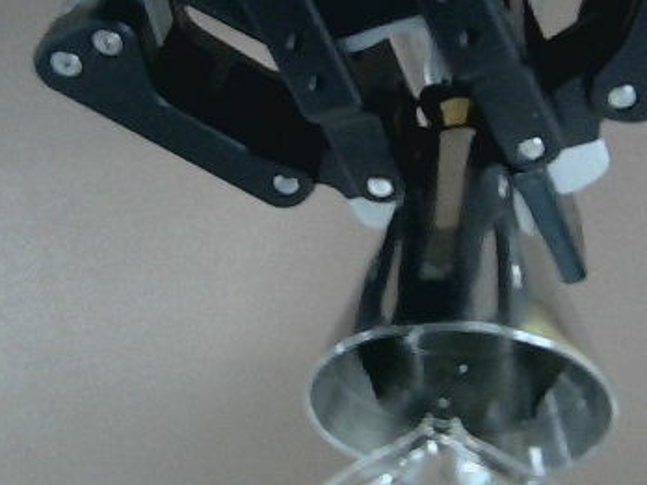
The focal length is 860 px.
The steel cup seen at <462, 381> is how far from the camera? Report lengths in cm. Leave out the unit. -> 14
Which of the two, the spot at <307, 160> or the spot at <545, 274>, is further from the camera? -> spot at <307, 160>
i need the depth for the spot at <378, 166>
Report lengths in cm. Leave out the unit. -> 16
How far away from the viewer does the spot at <448, 112> sit? Report lengths in cm. Leave out the unit. -> 17
please estimate depth for the spot at <357, 157>
Report lengths in cm. Leave out the unit. -> 16
Tell me the distance between the camera and the spot at <588, 170>. Report lengths in cm. Leave out the unit. -> 16
